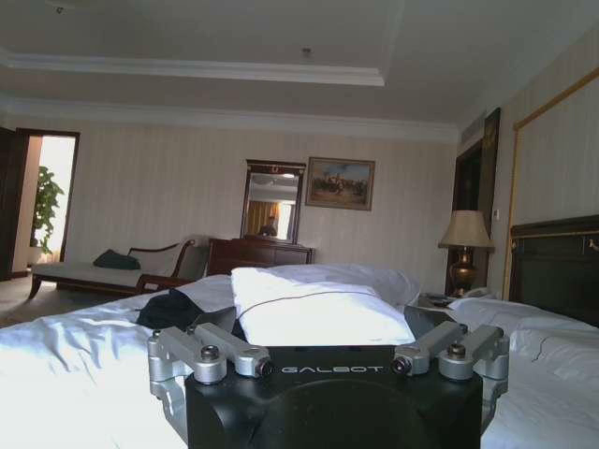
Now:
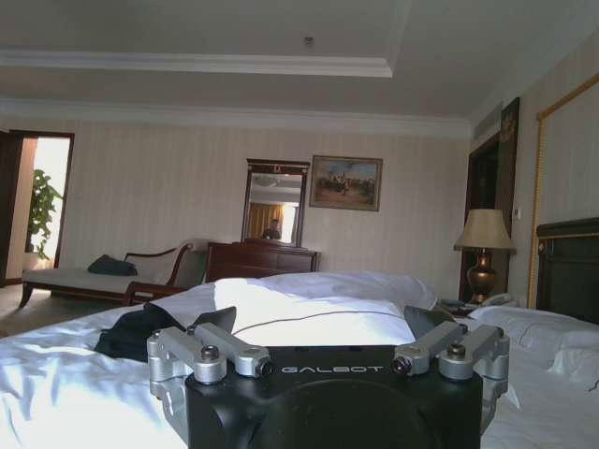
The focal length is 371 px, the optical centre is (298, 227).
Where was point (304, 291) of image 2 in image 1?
[303, 278]
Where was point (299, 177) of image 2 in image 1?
[296, 177]
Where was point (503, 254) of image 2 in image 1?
[482, 252]
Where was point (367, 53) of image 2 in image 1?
[361, 63]
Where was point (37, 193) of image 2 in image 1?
[41, 189]
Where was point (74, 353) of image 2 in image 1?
[121, 325]
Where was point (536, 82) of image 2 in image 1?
[514, 95]
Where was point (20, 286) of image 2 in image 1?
[27, 279]
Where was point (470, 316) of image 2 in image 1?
[449, 307]
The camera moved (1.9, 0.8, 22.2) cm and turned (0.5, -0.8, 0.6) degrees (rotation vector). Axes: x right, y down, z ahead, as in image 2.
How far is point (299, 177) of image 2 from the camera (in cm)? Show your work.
Same point in image 1: (296, 177)
Lens distortion: small
Without the rotation = (296, 177) rotated by (-0.5, 0.8, -0.6) degrees = (301, 180)
Shift in y = 180 − 177 = 3 px, too small to triangulate
Depth by eye ≈ 408.3 cm
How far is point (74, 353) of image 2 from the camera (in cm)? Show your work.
Same point in image 1: (121, 325)
Lens distortion: small
Without the rotation = (121, 325) rotated by (-0.5, 0.8, -0.6) degrees = (128, 330)
Shift in x = 128 − 74 = 54 px
Pixels from centre = 128 − 298 = -170 px
Depth = (focal length × move right − pixels from centre × move ahead) / shift = (371 × 1.9 − (-170) × 22.2) / 54 = (704.9 − (-3774)) / 54 = 4478.9 / 54 = 82.9 cm
